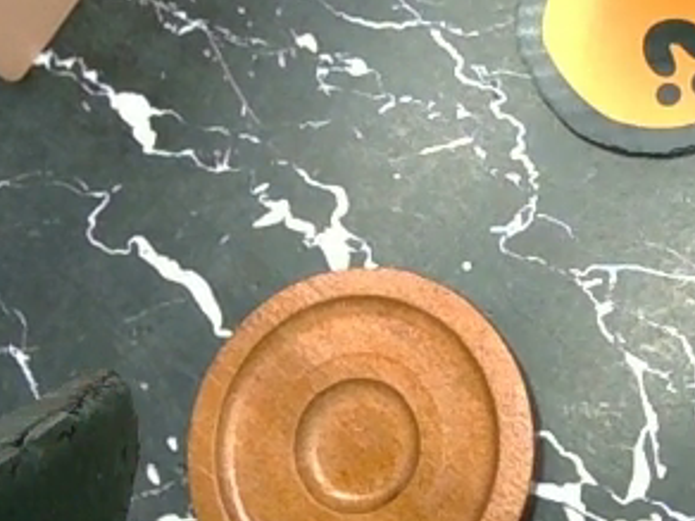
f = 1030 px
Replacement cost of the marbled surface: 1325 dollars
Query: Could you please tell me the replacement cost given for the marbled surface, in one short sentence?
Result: The replacement cost given for the marbled surface is 1325 dollars.
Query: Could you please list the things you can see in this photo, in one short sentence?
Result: I can see a round brown dish with circular ridges, part of an orange and black round object, a dark object at the lower left and a tan item in the top left corner, all on a dark marbled surface.
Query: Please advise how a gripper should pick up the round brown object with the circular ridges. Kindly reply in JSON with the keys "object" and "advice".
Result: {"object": "round brown object with circular ridges", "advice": "Grip it gently by its outer rim, keep it level and lift it slowly."}
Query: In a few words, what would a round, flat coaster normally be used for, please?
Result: Resting a drink on
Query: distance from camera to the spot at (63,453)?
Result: 0.126 meters
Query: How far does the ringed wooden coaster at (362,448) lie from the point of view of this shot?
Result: 0.312 meters
